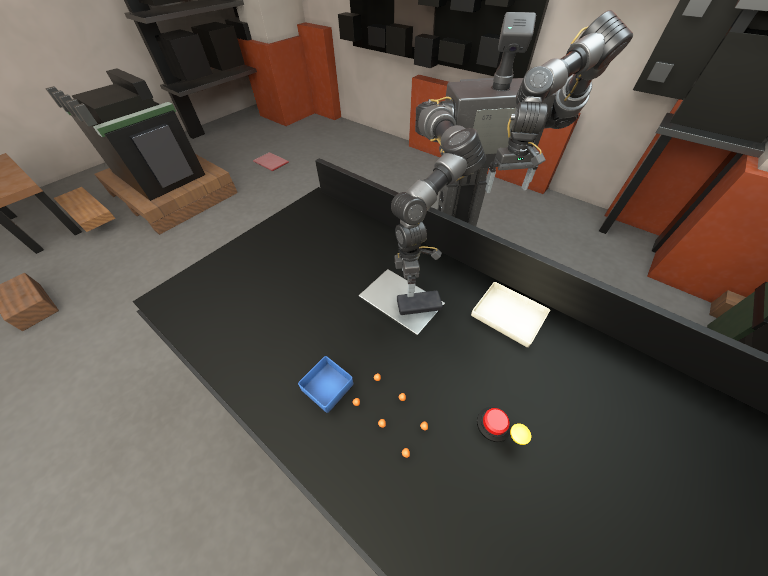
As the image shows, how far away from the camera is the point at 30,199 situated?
122.42 inches

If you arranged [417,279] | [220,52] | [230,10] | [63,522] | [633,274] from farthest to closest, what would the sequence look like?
[230,10] > [220,52] > [633,274] > [63,522] > [417,279]

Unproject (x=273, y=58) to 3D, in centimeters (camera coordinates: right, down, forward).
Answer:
(-124.6, -258.8, 355.6)

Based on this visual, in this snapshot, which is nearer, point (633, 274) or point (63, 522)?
point (63, 522)

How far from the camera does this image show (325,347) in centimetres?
108.7

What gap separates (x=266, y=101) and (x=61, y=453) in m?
4.029

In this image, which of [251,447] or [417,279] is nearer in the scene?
[417,279]

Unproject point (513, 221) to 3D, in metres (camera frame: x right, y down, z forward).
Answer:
(1.146, -0.589, 2.792)

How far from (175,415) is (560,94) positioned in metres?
2.344

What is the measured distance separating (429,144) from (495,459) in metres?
3.361

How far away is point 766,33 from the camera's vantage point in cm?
161.6

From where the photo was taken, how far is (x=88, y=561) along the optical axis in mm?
1361

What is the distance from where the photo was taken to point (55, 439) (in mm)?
1680

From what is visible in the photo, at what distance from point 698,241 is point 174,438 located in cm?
333.8

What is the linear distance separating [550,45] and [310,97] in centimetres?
291.8

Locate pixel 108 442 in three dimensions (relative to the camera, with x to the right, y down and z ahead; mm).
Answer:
(-1456, 817, 1667)

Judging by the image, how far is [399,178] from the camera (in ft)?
10.702

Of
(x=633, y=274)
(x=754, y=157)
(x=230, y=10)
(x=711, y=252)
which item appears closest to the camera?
(x=754, y=157)

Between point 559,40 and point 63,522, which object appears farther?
point 559,40

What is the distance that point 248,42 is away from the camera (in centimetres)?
357.7

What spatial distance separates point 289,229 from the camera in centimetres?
149.3

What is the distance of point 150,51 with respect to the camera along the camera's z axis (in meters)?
3.218

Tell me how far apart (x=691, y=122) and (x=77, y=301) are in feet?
14.021
